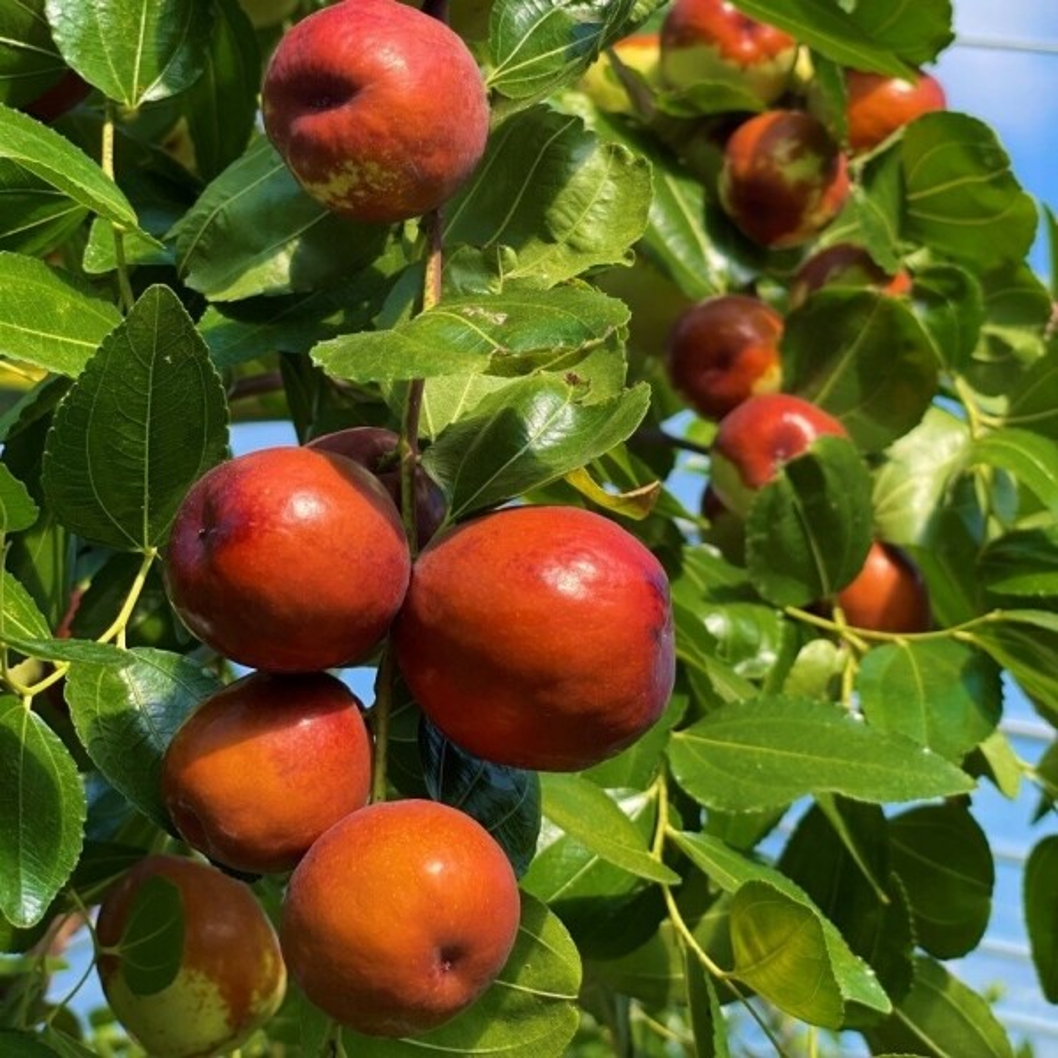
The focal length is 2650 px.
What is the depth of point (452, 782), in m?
0.418
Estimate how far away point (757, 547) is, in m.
0.586
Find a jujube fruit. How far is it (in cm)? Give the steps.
Location: (538, 637)
Endpoints: (404, 605), (672, 669)
Size in pixels = √((672 − 404)² + (669 − 605)²) = 276 px
True size ≈ 4.0 cm
Distance from the camera = focal length × true size ÷ size in pixels = 2650 × 4.0 ÷ 276 = 38.4 cm
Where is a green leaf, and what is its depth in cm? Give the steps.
Location: (478, 337)
Endpoints: (316, 362), (626, 312)
Size in pixels = √((626 − 316)² + (362 − 312)²) = 314 px
True size ≈ 4.7 cm
Distance from the camera = focal length × true size ÷ size in pixels = 2650 × 4.7 ÷ 314 = 39.7 cm
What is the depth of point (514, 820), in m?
0.423
